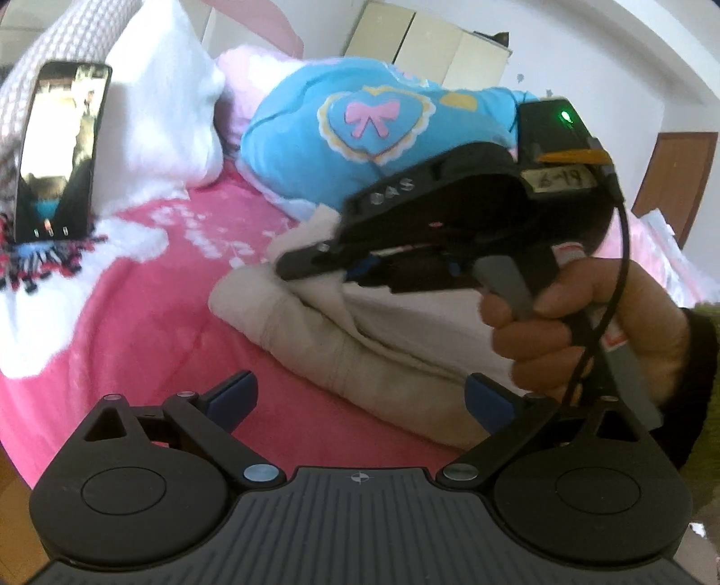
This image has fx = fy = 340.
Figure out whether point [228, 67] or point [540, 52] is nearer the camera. Point [228, 67].
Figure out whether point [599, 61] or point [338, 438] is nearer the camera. Point [338, 438].
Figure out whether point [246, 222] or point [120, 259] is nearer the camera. Point [120, 259].
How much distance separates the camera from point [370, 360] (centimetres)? 18.6 centimeters.
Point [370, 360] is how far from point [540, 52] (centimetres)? 298.6 centimeters.
